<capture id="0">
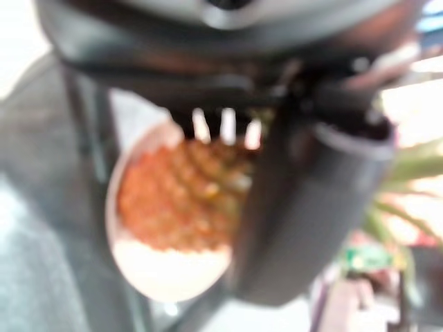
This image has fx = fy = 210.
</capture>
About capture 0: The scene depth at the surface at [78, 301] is 17.4 cm.
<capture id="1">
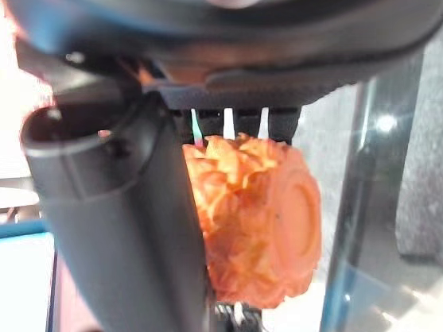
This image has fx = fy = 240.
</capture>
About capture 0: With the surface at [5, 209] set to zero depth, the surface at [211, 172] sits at -3.3 cm.
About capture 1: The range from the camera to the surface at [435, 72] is 20.4 cm.
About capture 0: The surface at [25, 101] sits 16.8 cm from the camera.
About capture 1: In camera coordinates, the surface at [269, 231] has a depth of 8.3 cm.
